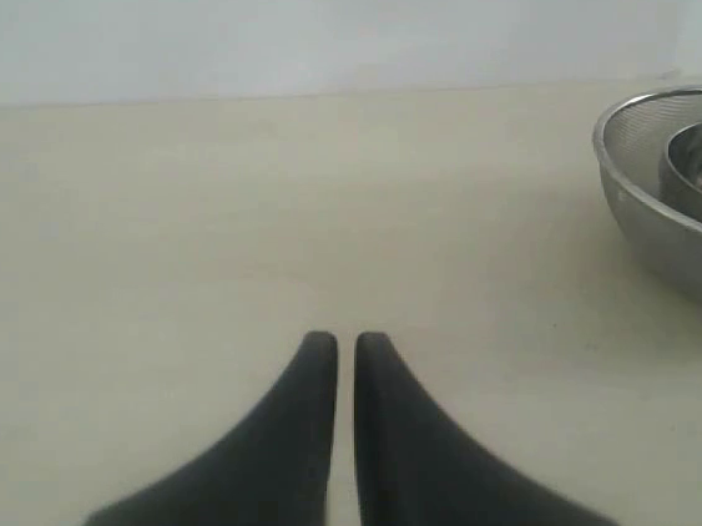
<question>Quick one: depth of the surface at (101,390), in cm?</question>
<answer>Roughly 33.3 centimetres.</answer>
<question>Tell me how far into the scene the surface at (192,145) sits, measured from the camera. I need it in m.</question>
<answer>The camera is 0.564 metres from the surface at (192,145).</answer>
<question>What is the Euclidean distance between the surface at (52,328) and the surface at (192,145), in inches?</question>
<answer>About 9.6 inches.</answer>
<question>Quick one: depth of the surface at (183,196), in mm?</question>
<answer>Roughly 490 millimetres.</answer>
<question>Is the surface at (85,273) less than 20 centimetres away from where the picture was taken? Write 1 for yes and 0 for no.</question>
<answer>0</answer>
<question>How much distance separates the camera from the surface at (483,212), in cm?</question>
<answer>Roughly 45.6 centimetres from the viewpoint.</answer>
